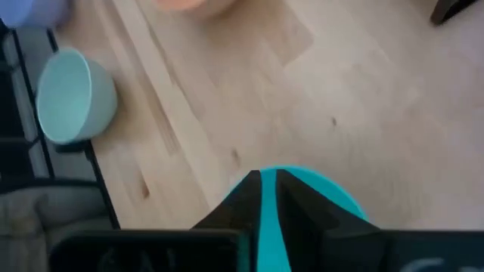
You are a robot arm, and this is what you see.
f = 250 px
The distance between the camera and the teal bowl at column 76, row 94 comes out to 43.3 centimetres.
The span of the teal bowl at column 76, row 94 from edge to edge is 13.0 centimetres.
